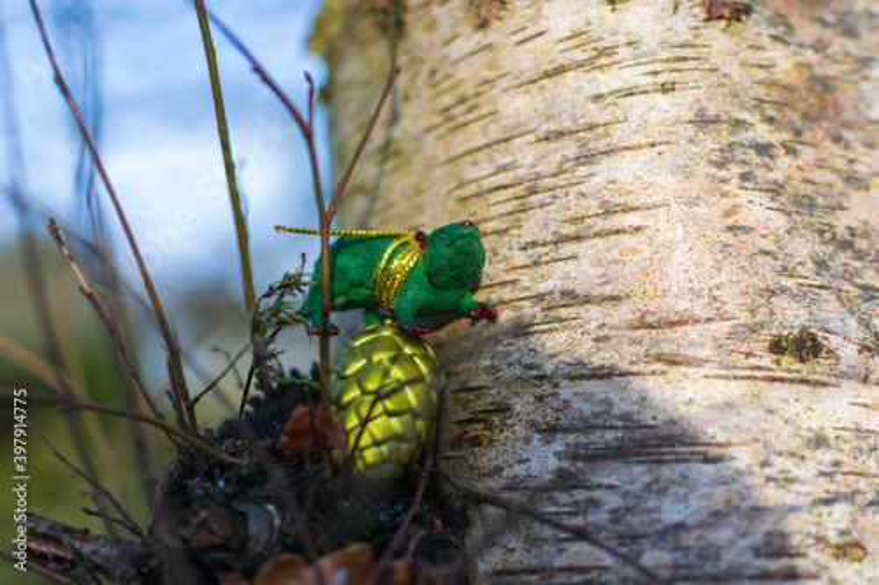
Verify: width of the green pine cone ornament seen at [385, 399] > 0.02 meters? yep
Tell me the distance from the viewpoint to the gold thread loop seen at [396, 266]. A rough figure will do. 0.24 meters
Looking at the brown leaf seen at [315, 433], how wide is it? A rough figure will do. 0.02 meters
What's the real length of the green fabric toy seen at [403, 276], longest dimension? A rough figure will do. 0.06 meters
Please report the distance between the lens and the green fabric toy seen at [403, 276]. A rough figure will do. 0.24 meters
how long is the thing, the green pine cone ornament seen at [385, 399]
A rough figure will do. 0.05 meters
